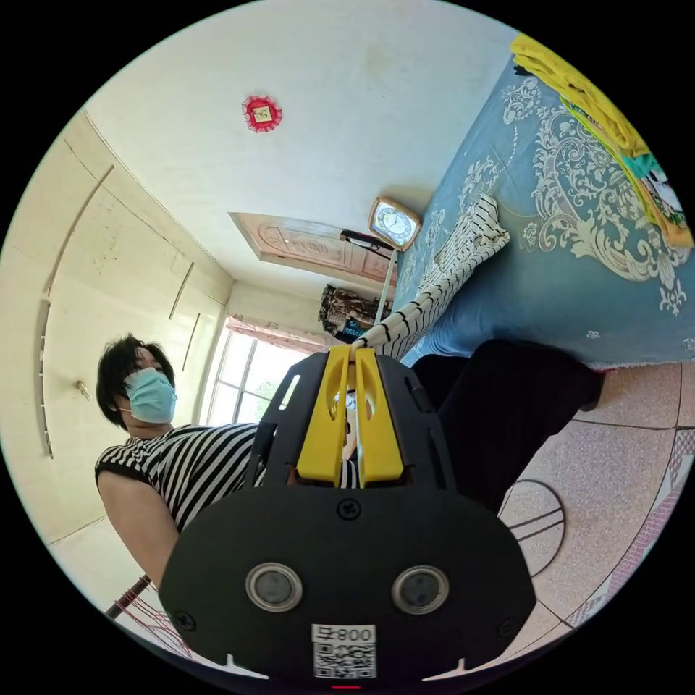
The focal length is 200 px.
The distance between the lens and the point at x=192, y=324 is 2.8 m.
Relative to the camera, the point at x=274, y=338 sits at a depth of 3.6 m.
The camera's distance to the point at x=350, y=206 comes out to 1.3 m.
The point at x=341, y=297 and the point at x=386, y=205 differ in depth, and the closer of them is the point at x=386, y=205.
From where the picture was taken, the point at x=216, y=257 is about 2.8 m away.
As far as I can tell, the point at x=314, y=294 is 3.5 m from the camera.
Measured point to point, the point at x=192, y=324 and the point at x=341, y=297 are 2.6 m apart.
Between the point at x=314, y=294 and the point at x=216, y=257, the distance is 1.9 m.
